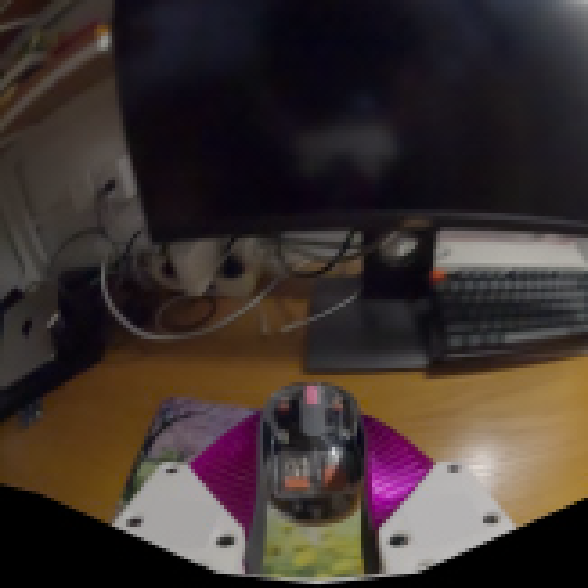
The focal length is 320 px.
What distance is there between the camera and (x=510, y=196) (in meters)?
0.240

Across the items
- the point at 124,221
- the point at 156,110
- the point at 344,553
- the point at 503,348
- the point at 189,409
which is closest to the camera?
the point at 344,553

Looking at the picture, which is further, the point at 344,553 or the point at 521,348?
the point at 521,348

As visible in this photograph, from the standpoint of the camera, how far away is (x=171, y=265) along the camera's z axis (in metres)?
0.567

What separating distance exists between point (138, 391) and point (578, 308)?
2.106 ft

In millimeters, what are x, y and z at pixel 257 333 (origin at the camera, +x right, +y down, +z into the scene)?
(-53, 57, 457)

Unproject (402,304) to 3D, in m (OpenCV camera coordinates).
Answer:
(0.157, 0.015, 0.441)

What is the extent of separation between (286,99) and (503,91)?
0.193 meters

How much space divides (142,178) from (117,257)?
0.460m

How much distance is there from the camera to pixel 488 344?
315 millimetres

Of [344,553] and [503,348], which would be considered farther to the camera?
[503,348]

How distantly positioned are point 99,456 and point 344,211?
41.6 centimetres

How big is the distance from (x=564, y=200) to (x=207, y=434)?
0.475 metres

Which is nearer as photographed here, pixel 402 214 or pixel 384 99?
pixel 384 99

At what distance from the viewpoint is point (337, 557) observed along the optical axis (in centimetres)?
20.4

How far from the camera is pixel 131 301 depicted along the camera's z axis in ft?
1.842

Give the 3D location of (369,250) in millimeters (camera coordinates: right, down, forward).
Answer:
(97, -56, 395)

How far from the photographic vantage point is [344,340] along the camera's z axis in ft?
1.339

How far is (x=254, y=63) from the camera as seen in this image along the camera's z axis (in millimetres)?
208

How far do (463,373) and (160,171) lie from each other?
413 mm

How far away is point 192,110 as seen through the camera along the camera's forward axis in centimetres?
23.8

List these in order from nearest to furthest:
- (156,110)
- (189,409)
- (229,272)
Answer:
1. (156,110)
2. (189,409)
3. (229,272)

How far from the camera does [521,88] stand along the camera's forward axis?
0.177 metres
